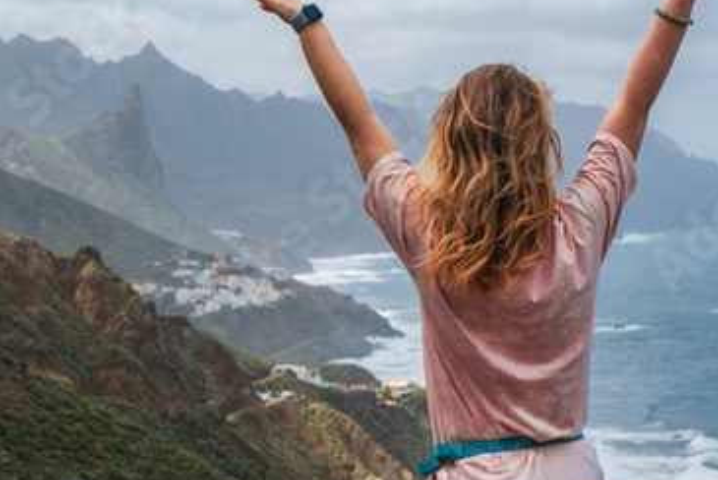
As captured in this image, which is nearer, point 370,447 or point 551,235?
point 551,235

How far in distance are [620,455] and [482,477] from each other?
6246cm

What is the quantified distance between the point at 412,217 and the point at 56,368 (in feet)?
68.2

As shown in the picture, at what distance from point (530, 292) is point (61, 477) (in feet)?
43.9

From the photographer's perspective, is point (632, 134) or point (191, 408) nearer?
point (632, 134)

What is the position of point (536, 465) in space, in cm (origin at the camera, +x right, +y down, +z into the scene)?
(38, 48, 222)

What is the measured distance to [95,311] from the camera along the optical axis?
1171 inches

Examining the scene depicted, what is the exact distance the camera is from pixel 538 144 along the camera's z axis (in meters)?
2.26

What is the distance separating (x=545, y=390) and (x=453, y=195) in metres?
0.46

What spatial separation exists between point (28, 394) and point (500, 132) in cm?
1626

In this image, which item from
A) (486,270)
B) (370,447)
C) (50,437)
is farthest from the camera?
(370,447)

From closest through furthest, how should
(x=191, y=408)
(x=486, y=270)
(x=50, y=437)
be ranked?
(x=486, y=270)
(x=50, y=437)
(x=191, y=408)

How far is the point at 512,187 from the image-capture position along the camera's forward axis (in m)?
2.20

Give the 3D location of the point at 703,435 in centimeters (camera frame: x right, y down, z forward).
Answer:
(2188, 1244, 6634)

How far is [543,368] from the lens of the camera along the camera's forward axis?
223 cm

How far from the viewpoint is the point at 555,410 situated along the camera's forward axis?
2.25 m

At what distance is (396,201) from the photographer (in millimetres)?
2321

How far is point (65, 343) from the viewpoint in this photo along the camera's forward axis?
24921 millimetres

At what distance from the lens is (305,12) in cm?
254

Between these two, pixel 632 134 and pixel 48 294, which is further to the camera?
pixel 48 294

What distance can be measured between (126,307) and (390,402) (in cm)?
2670

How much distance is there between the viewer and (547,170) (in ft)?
7.47

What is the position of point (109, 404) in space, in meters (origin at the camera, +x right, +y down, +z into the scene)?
(-5.08, 3.34, 20.95)
